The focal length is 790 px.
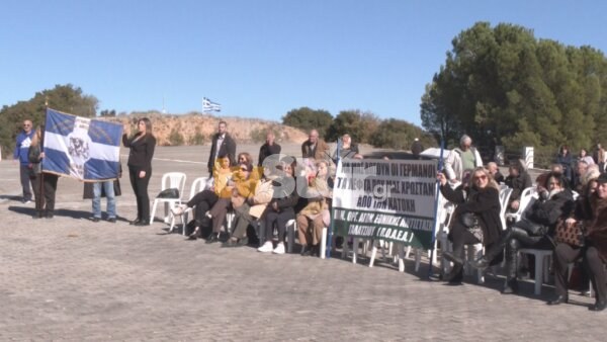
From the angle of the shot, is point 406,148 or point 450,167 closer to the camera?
point 450,167

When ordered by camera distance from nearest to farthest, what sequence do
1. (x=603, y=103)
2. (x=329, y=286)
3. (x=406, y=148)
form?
(x=329, y=286), (x=603, y=103), (x=406, y=148)

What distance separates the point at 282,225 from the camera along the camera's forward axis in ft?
39.2

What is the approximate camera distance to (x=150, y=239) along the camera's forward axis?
1311cm

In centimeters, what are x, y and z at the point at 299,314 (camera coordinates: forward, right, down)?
(774, -3, 140)

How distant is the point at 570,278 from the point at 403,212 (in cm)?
259

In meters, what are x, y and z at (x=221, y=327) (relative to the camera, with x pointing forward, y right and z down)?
(7.16, -0.74, 1.41)

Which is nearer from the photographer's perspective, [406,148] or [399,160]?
[399,160]

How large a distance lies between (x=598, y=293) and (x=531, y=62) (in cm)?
3713

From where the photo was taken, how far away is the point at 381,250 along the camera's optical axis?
1192 cm

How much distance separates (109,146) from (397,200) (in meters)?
6.84

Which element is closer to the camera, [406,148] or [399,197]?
[399,197]

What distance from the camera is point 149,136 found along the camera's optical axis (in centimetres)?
1464

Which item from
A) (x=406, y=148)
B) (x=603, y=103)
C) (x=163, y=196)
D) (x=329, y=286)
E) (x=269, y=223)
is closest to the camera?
(x=329, y=286)

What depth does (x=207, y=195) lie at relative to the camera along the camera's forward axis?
1311cm

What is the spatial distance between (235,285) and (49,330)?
2.65 m

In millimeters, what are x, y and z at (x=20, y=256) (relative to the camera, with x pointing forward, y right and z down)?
(11188, -3985, 1205)

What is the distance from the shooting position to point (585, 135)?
42562 millimetres

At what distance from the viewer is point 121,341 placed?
6625 millimetres

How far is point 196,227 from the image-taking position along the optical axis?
1318 cm

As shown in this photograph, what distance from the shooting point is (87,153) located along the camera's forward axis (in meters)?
15.3

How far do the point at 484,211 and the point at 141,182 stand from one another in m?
7.12

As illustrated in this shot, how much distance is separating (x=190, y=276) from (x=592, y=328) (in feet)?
15.6
